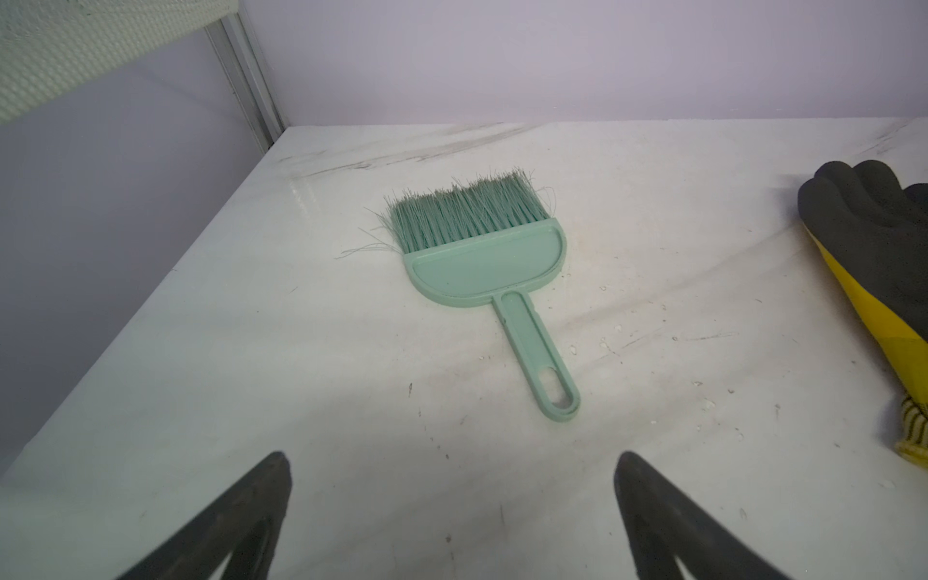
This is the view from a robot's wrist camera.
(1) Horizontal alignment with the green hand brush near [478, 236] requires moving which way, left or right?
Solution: right
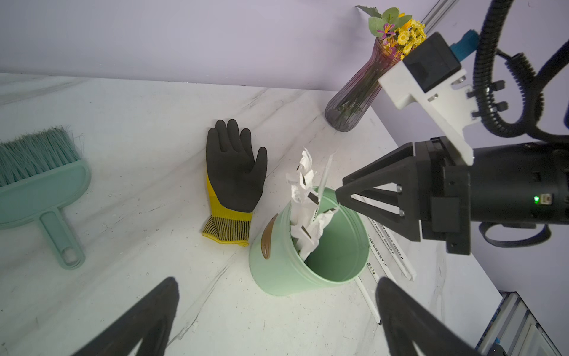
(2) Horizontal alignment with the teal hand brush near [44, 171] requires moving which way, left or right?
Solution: left
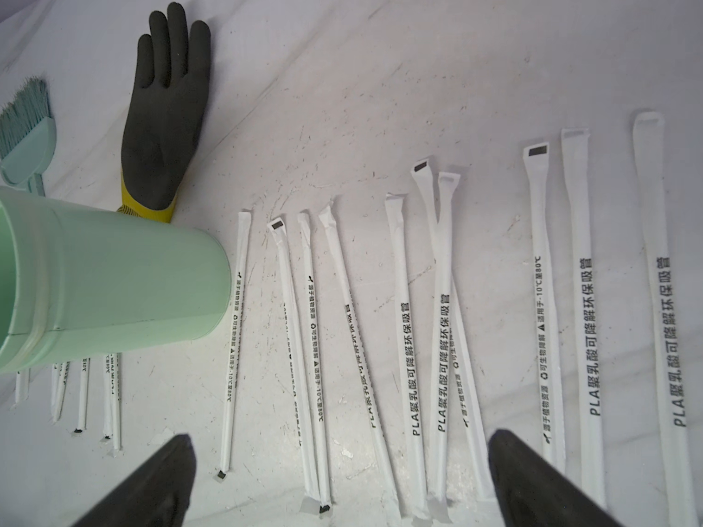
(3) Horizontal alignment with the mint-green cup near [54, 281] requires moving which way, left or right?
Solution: left
